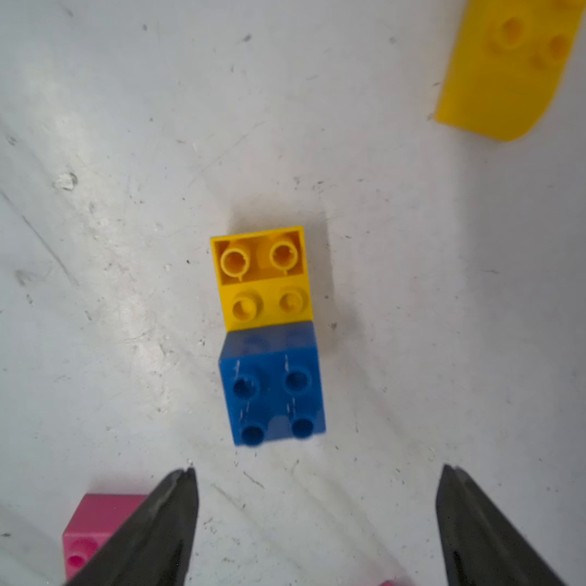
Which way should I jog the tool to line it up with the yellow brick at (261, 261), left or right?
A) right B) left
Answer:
B) left
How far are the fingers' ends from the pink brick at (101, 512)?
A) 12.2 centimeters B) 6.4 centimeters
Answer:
A) 12.2 centimeters
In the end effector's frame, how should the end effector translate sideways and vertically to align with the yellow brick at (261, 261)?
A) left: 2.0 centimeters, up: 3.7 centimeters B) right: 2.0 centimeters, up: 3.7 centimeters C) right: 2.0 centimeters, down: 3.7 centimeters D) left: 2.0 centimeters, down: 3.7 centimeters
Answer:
A) left: 2.0 centimeters, up: 3.7 centimeters
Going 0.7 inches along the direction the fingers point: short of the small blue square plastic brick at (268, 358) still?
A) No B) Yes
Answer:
B) Yes
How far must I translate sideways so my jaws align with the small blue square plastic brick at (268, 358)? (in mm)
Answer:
left: 16 millimeters
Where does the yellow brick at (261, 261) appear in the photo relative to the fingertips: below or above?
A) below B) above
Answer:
B) above
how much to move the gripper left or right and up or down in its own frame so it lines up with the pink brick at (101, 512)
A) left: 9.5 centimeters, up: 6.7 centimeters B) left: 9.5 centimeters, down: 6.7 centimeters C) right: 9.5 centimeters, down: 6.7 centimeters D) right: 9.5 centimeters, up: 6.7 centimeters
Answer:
B) left: 9.5 centimeters, down: 6.7 centimeters
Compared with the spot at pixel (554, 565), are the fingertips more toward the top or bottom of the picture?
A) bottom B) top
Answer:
B) top
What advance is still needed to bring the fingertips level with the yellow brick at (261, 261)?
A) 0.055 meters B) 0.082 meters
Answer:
A) 0.055 meters
